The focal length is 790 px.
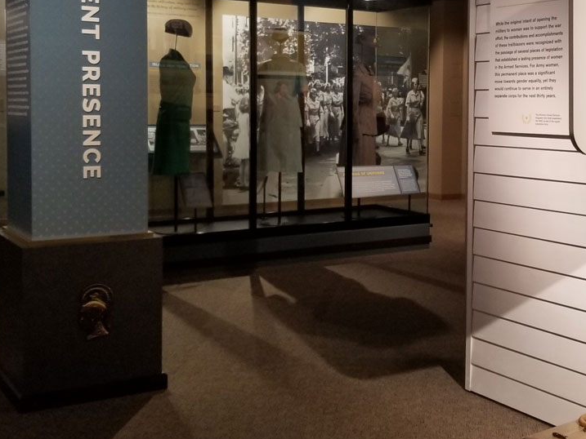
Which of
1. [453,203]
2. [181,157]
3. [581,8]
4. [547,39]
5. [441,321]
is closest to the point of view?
[581,8]

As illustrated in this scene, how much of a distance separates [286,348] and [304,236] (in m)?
3.18

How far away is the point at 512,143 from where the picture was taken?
12.1ft

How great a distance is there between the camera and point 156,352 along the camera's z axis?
4.26 meters

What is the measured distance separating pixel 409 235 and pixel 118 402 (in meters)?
5.06

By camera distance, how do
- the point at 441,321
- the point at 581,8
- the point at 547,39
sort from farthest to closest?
the point at 441,321
the point at 547,39
the point at 581,8

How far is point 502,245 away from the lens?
151 inches

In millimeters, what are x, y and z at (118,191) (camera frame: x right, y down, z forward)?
(-868, -148, 4070)

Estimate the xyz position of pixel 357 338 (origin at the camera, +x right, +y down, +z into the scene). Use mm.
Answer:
(425, 762, 5187)

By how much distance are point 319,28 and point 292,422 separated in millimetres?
6029

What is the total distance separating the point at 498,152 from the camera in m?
3.79

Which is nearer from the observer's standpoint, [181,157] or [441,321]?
[441,321]

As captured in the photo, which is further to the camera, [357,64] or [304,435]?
[357,64]

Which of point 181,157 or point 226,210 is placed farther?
point 226,210

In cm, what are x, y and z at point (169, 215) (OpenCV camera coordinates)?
(-133, -6, 886)

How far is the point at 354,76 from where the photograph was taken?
8739mm

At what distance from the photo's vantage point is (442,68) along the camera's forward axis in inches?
452

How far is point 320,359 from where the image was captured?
477 cm

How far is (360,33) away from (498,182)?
17.9 ft

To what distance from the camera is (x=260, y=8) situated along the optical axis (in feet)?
28.7

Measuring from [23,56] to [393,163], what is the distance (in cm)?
592

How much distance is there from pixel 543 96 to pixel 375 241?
16.7ft

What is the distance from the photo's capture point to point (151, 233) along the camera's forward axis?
4.22 meters
